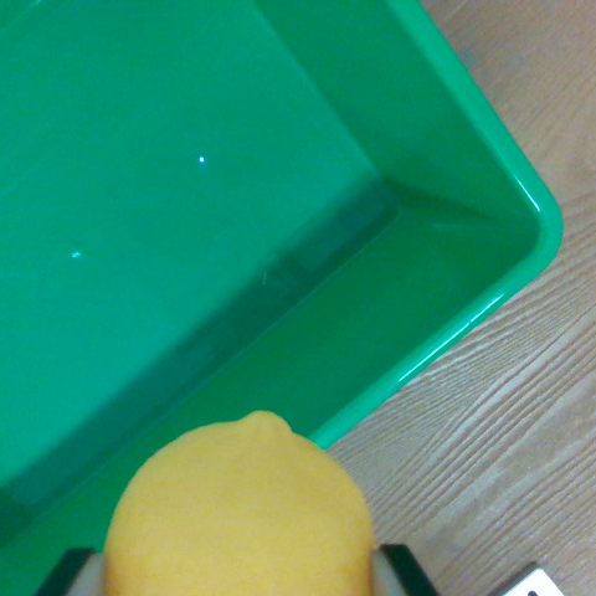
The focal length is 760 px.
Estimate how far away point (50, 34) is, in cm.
42.9
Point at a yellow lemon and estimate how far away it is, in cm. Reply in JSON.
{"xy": [241, 509], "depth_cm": 12.7}
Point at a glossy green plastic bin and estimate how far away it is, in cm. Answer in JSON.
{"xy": [135, 222], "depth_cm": 45.7}
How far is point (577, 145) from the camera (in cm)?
48.0
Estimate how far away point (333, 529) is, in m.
0.129
